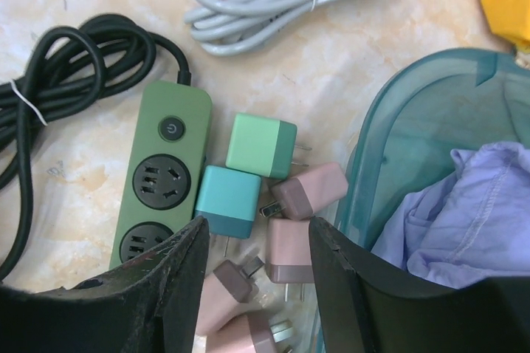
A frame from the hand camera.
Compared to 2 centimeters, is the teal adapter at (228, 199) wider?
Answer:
Yes
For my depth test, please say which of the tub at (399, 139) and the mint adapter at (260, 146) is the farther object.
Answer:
The tub
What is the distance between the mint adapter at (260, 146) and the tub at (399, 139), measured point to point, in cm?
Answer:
12.2 centimeters
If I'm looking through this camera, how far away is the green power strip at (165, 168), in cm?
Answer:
20.7 centimeters
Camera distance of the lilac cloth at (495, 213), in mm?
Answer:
214 millimeters
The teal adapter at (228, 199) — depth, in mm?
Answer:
218 millimeters
